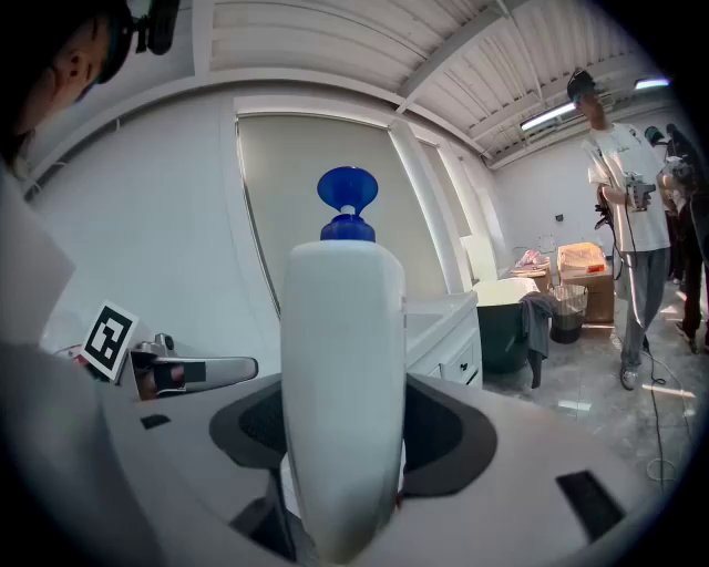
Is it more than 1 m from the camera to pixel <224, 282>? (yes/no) No.
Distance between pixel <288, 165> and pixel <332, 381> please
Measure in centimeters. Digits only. 133.9
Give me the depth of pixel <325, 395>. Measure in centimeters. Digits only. 6.5
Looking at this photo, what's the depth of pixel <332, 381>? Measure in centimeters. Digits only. 6.6
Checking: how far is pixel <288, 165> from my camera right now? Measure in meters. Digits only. 0.966
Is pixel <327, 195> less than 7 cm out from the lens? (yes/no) No.
